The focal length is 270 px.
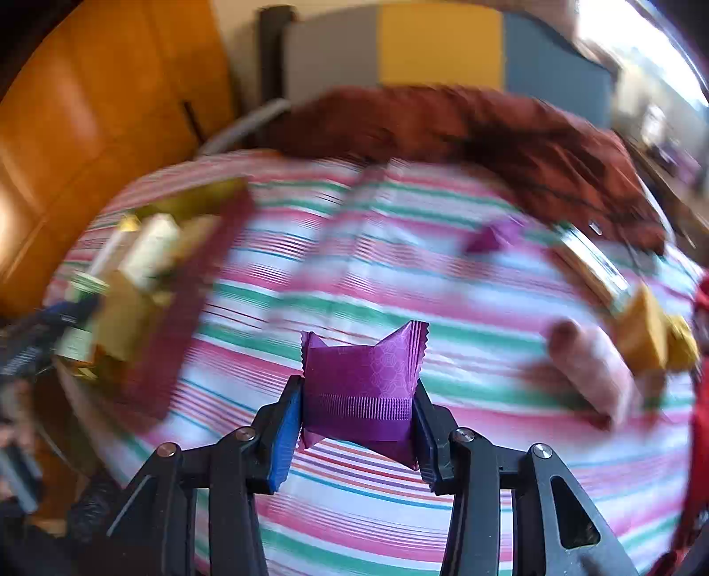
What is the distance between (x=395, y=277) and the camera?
8.96 inches

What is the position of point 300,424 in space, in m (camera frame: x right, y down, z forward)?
(-0.020, 0.044, 0.097)

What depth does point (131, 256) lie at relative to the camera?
23.3cm

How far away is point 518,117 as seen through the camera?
0.772 feet

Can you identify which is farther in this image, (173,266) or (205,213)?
(205,213)

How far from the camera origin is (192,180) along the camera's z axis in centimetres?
43.3

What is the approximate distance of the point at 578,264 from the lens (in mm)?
202

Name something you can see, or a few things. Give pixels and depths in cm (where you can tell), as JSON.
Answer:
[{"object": "yellow box", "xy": [643, 336]}, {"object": "purple foil packet", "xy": [360, 389], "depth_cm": 9.1}, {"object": "long packet", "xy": [593, 261]}]

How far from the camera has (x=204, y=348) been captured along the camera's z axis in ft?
0.696

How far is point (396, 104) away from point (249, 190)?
0.666ft

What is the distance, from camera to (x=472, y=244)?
0.717ft

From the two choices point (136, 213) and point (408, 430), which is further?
point (136, 213)

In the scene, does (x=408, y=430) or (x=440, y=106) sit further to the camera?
(x=440, y=106)

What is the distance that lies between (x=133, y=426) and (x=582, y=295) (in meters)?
0.451

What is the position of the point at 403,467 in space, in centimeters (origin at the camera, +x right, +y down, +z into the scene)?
(3.1, 9.9, 14.9)

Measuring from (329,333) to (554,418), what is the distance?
186 millimetres

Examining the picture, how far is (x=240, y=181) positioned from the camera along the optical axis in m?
0.281

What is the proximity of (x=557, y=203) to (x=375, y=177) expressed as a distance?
0.757 feet
